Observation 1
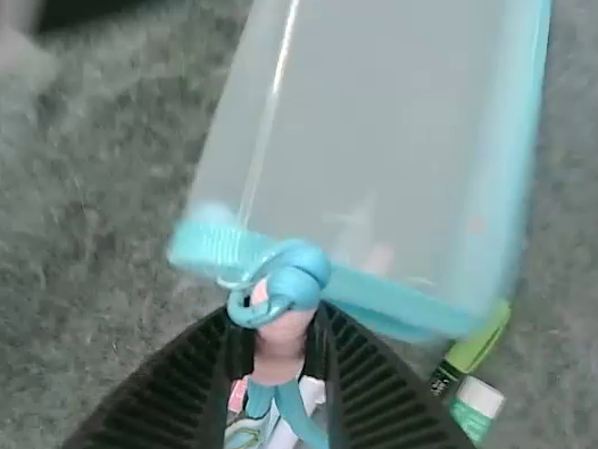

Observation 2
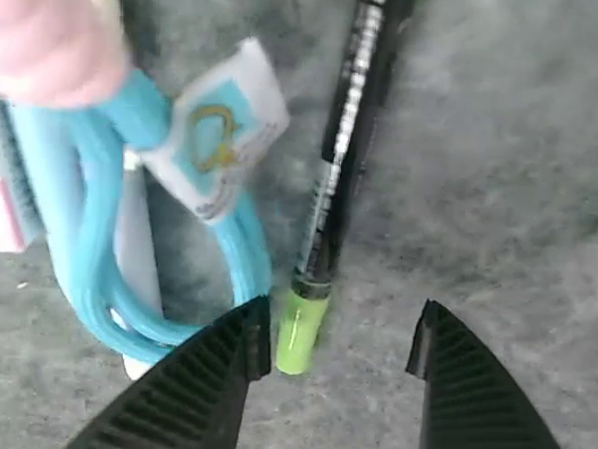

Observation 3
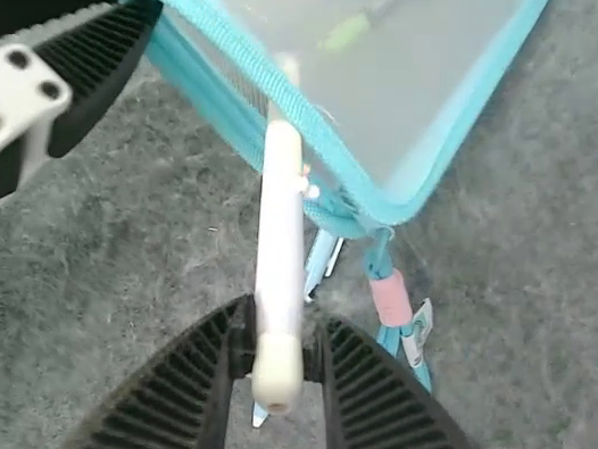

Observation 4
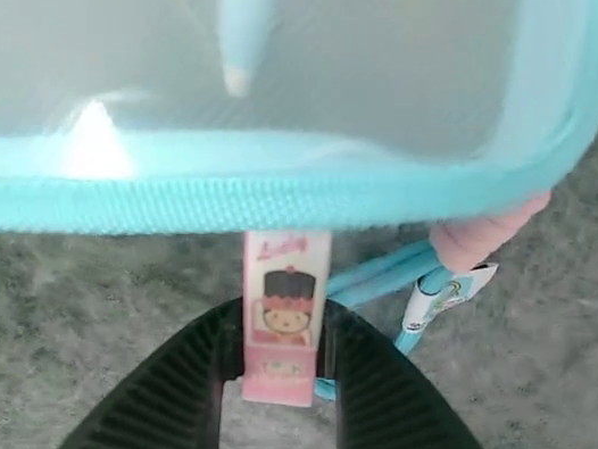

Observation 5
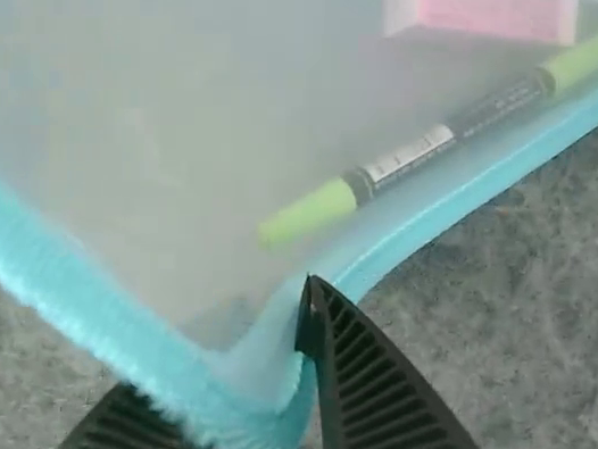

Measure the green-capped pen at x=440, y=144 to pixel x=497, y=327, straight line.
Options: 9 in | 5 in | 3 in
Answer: 3 in
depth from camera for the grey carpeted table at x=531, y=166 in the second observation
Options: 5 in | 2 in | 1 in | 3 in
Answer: 5 in
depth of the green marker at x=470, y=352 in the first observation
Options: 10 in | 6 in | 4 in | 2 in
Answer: 10 in
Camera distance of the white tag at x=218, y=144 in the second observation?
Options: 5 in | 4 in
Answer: 4 in
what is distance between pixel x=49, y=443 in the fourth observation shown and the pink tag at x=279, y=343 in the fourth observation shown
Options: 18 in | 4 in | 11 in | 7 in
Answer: 7 in
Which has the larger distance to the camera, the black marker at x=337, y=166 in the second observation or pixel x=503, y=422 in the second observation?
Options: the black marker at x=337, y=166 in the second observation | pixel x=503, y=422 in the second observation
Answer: the black marker at x=337, y=166 in the second observation
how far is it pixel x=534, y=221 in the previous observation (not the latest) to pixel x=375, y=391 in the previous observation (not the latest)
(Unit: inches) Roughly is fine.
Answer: 4 in
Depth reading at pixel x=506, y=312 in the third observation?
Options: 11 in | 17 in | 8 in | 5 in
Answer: 11 in
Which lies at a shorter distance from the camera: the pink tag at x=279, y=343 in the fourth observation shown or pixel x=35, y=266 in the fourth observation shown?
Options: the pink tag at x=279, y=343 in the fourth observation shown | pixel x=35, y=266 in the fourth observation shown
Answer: the pink tag at x=279, y=343 in the fourth observation shown
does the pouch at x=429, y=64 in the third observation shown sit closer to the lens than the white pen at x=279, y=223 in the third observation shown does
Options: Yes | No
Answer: No
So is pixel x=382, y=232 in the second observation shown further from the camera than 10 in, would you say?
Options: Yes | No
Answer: No
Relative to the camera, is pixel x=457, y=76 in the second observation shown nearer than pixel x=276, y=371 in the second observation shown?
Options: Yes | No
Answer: Yes
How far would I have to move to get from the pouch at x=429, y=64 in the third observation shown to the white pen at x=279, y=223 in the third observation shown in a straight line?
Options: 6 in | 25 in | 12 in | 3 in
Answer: 6 in
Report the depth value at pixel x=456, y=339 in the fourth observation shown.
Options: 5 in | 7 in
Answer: 7 in
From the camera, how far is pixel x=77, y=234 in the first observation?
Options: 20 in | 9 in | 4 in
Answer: 9 in
